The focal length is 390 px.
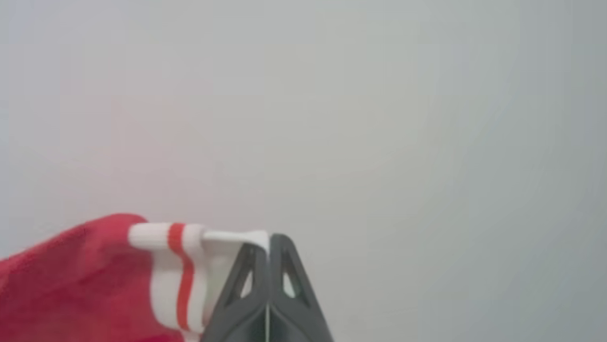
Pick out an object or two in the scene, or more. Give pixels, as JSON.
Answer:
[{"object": "garment", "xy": [57, 291]}]

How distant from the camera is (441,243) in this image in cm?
28.6

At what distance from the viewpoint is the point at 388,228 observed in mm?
283

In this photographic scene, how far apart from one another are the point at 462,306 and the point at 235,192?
0.188 metres

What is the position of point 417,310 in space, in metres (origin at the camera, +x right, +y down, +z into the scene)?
(0.085, 0.106, 0.307)

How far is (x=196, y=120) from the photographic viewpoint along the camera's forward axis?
0.272 meters

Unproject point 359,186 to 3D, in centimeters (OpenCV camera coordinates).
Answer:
(3.8, 1.1, 27.4)

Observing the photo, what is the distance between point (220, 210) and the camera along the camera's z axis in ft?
0.937

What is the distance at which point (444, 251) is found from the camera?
288 mm

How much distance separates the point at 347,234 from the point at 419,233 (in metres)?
0.050

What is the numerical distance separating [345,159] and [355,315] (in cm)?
12.9

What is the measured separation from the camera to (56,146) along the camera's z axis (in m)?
0.274

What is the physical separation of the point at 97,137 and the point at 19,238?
13.0cm

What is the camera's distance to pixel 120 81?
0.269 meters

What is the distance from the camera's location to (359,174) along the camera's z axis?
27.1cm
